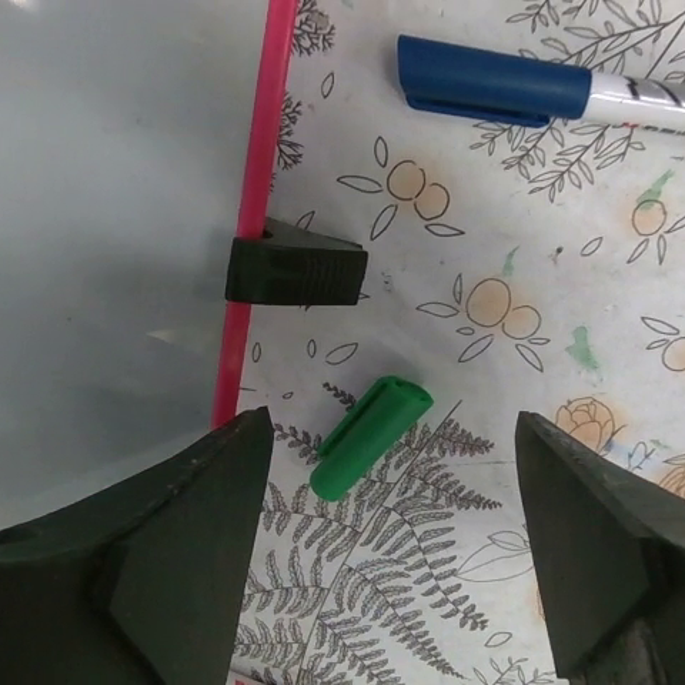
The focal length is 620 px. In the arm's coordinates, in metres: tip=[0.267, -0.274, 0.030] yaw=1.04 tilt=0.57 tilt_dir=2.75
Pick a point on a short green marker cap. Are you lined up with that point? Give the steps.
Short green marker cap: at (394, 403)
Where the gripper would land: (394, 410)
Offset right in the picture ≈ 0.000 m
Offset up in the picture ≈ 0.002 m
Picture right, in the arm's axes = (cos(yaw), sin(yaw)) = (cos(1.04), sin(1.04)) = (0.506, 0.862)
Picture up, in the arm's axes = (-sin(yaw), cos(yaw)) = (-0.862, 0.506)
Move = offset right × picture right + offset up × picture up = 0.000 × (0.506, 0.862) + 0.002 × (-0.862, 0.506) = (-0.002, 0.001) m
Target = tip + move = (0.267, -0.274) + (-0.002, 0.001) = (0.265, -0.273) m
Distance to move = √((-0.002)² + 0.001²) = 0.002 m
Lined up (within 0.02 m)? 0.002 < 0.02, so yes
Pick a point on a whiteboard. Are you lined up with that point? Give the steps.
Whiteboard: at (20, 129)
Where the gripper would land: (394, 410)
Offset right in the picture ≈ -0.056 m
Offset up in the picture ≈ 0.067 m
Picture right, in the arm's axes = (cos(yaw), sin(yaw)) = (cos(1.04), sin(1.04)) = (0.506, 0.862)
Picture up, in the arm's axes = (-sin(yaw), cos(yaw)) = (-0.862, 0.506)
Move = offset right × picture right + offset up × picture up = -0.056 × (0.506, 0.862) + 0.067 × (-0.862, 0.506) = (-0.086, -0.014) m
Target = tip + move = (0.267, -0.274) + (-0.086, -0.014) = (0.181, -0.288) m
Distance to move = √((-0.086)² + (-0.014)²) = 0.087 m
Lined up (within 0.02 m)? 0.087 ≥ 0.02, so no
